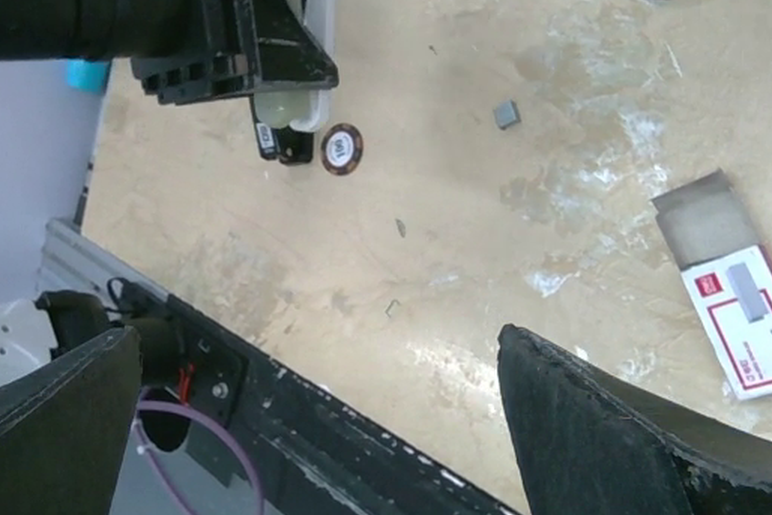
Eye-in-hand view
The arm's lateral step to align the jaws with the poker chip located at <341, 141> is 0.019 m to the right.
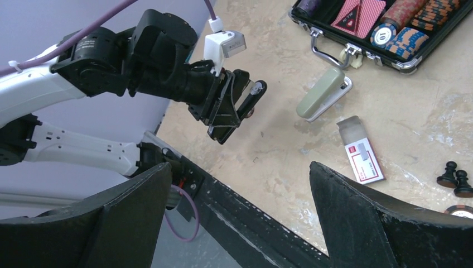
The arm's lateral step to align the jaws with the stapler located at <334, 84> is 0.160 m to the right.
